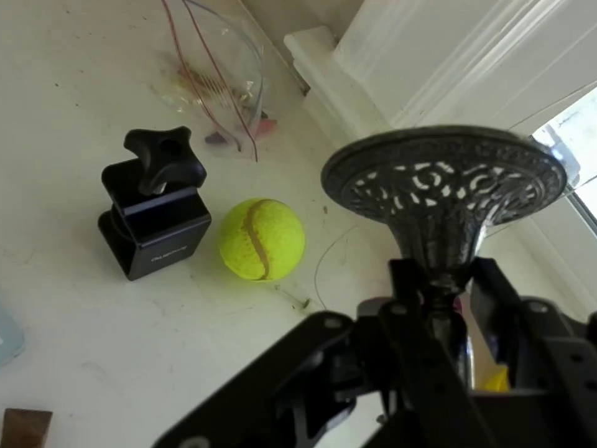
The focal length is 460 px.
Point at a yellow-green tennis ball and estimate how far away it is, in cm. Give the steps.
Pixel: (261, 239)
Endpoints: (219, 240), (305, 240)
Size in pixels = 305 − 219 = 86 px
Actual size ≈ 6.2 cm
Distance from the camera = focal length × actual size ÷ size in pixels = 460 × 6.2 ÷ 86 = 33.2 cm
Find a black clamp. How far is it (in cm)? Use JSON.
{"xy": [155, 205], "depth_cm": 27.8}
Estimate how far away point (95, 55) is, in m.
0.377
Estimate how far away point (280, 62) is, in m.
0.480
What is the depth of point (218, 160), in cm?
39.4
